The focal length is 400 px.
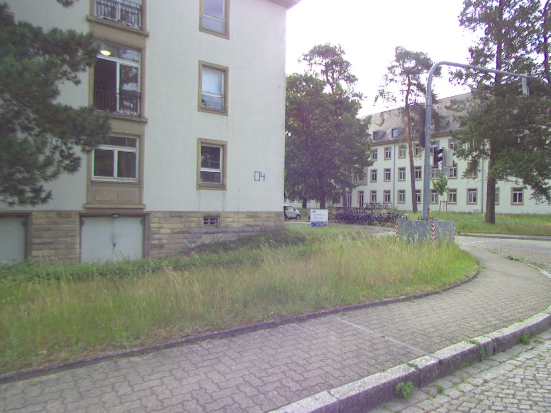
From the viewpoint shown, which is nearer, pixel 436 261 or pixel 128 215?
pixel 436 261

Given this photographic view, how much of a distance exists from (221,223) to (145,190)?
3.81 meters

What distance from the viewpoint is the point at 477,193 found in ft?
172

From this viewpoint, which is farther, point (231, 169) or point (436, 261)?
point (231, 169)

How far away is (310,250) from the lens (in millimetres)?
9709

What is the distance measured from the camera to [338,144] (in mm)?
31775

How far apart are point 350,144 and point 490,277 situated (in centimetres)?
2593

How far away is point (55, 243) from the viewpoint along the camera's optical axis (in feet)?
49.8

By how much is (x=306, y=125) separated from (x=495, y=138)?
15824 millimetres

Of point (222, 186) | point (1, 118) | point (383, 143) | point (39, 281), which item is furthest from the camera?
point (383, 143)

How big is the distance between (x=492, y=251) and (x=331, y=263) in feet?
27.9

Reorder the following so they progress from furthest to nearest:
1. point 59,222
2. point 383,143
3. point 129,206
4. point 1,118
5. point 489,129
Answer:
point 383,143 > point 489,129 > point 129,206 > point 59,222 > point 1,118

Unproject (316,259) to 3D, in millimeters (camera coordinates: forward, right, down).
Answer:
(8771, 913, 1132)

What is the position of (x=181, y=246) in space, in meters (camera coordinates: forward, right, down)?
(17.91, -4.14, 1.72)

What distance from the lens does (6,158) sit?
306 inches

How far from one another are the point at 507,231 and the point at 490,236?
312cm

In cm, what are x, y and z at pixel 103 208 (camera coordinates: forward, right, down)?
(1607, -680, 6)

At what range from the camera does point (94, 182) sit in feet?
52.0

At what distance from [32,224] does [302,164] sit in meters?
20.6

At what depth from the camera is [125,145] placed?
19889 millimetres

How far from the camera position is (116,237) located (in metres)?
16.7

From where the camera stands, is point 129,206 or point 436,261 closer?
point 436,261

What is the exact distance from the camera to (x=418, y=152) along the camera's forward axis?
164ft
